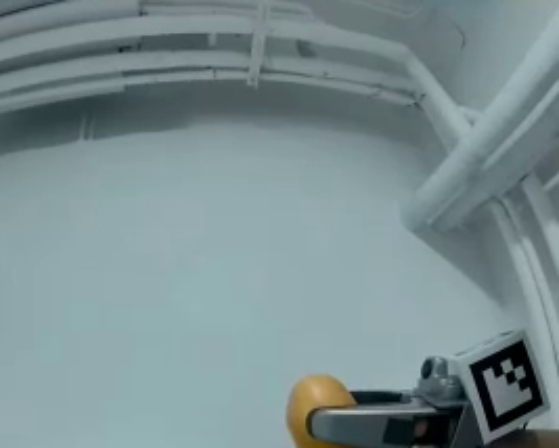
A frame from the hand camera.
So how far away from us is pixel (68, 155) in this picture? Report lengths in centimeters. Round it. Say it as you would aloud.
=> One hundred fifty-eight centimetres
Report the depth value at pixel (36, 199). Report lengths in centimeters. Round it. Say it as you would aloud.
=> One hundred thirty-seven centimetres
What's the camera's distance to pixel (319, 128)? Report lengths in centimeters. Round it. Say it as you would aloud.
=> Two hundred eighteen centimetres
